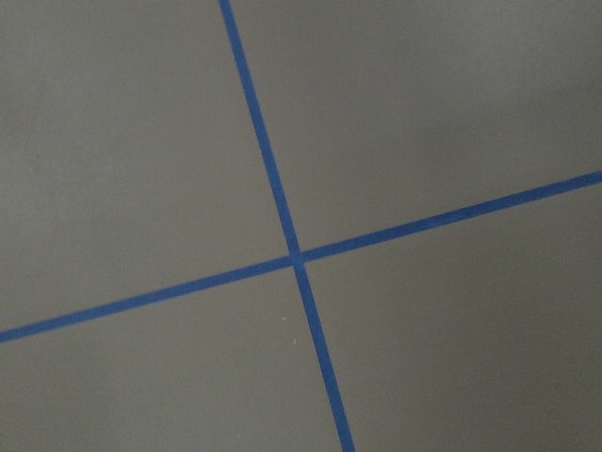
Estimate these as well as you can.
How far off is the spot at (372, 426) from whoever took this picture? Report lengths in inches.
14 inches
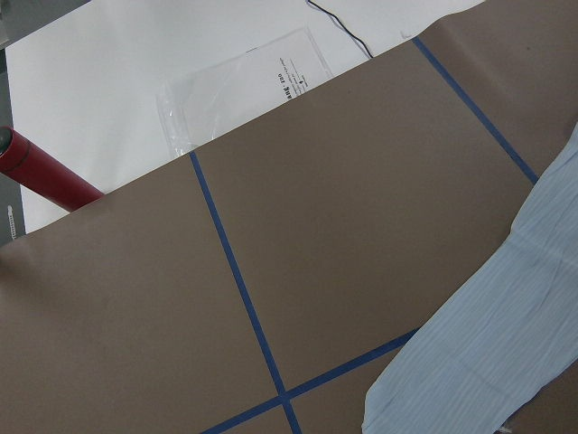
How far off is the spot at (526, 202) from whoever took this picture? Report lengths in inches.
21 inches
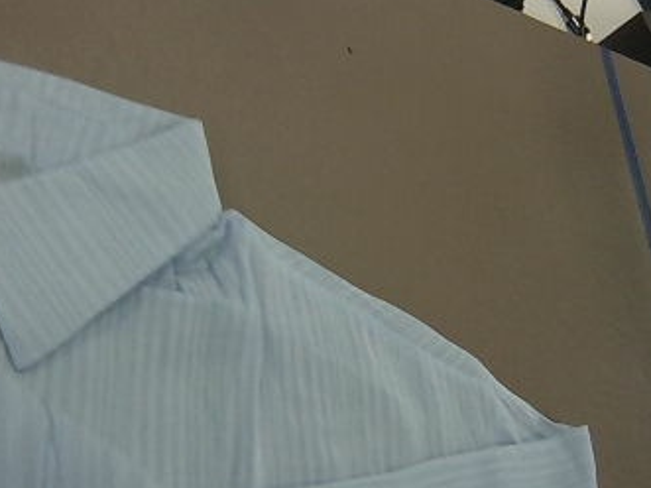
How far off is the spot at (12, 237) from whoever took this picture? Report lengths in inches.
12 inches
